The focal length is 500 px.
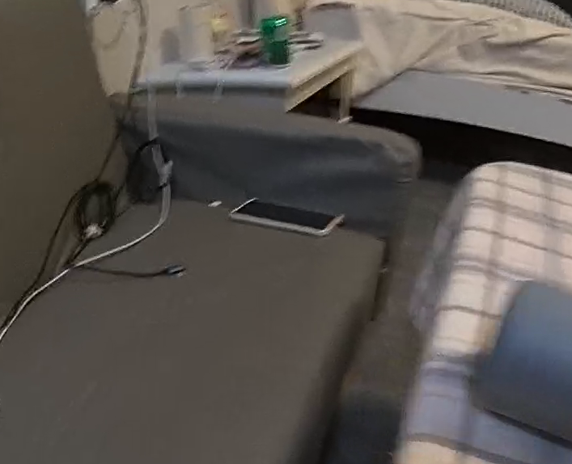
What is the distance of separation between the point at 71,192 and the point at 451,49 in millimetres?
1058

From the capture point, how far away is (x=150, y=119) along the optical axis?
0.844m

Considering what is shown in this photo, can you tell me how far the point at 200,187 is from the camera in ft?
2.823

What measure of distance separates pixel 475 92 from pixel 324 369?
1054 millimetres

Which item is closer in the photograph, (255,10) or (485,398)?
(485,398)

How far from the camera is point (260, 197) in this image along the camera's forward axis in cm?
83.0

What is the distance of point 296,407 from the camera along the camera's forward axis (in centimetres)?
48.7

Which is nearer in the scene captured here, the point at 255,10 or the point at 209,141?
the point at 209,141

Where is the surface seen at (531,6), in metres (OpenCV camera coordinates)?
(0.676, -0.725, 1.266)

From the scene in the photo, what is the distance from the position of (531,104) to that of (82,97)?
110.7cm

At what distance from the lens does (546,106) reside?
1223 millimetres

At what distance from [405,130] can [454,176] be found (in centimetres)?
21.8

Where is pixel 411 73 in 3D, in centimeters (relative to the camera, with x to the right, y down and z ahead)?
(33.6, -47.1, 136.0)

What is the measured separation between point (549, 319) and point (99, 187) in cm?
74.9

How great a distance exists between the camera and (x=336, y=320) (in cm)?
59.5

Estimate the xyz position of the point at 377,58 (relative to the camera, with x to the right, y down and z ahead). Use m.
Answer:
(0.241, -0.514, 1.377)

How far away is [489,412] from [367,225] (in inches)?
22.04

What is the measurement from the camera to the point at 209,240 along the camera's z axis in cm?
75.4

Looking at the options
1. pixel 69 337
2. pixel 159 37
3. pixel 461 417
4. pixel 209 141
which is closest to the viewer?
pixel 461 417

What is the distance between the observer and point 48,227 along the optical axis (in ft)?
2.304

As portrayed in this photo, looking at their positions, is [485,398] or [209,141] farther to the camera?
[209,141]

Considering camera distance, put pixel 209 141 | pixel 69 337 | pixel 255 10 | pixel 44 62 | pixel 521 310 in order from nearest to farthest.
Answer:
pixel 521 310 < pixel 69 337 < pixel 44 62 < pixel 209 141 < pixel 255 10

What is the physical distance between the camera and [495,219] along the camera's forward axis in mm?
392
